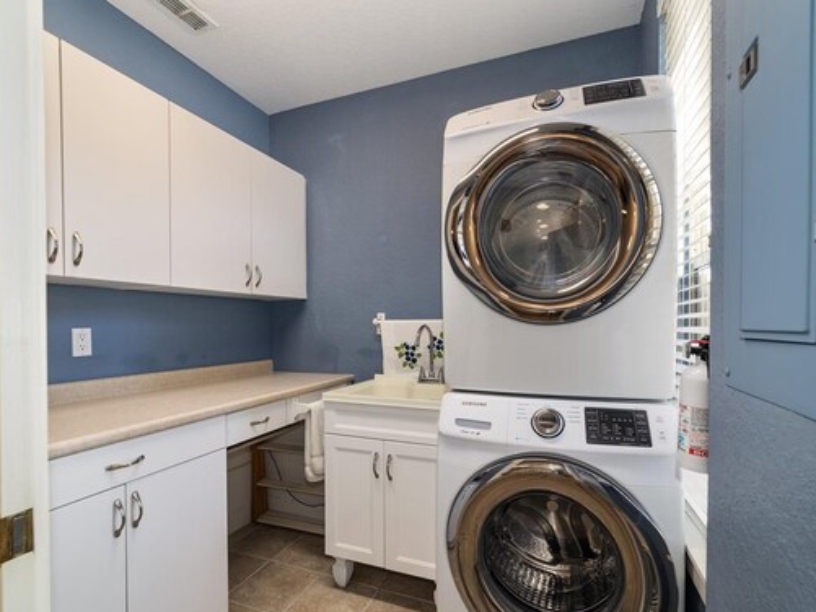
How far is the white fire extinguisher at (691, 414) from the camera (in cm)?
87.1
